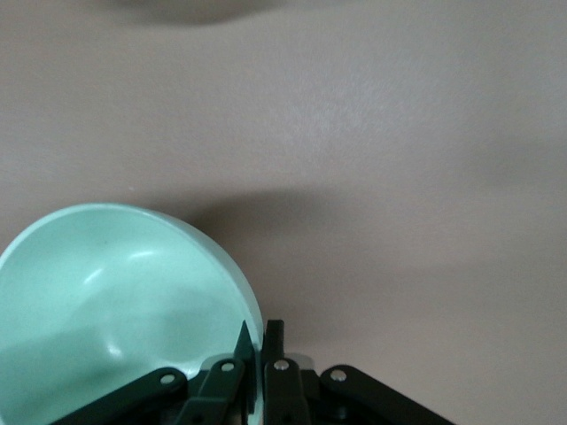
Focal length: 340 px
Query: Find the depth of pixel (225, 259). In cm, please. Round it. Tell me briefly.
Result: Looks like 15 centimetres.
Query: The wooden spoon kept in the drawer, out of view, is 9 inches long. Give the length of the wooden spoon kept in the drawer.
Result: 9 inches
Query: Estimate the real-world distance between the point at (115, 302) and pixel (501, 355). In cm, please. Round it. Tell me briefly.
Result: They're about 25 centimetres apart.
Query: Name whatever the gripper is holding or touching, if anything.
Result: The rim of a pale green bowl
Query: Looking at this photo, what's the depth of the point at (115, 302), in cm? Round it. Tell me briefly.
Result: Roughly 19 centimetres from the viewpoint.
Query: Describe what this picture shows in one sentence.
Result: A black gripper is at the rim of a pale mint-green bowl on a plain greyish-beige surface.
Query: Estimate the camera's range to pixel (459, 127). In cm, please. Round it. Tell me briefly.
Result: Its depth is about 21 centimetres.
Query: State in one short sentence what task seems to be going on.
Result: The gripper seems to be grasping a bowl by its rim, perhaps to move it.
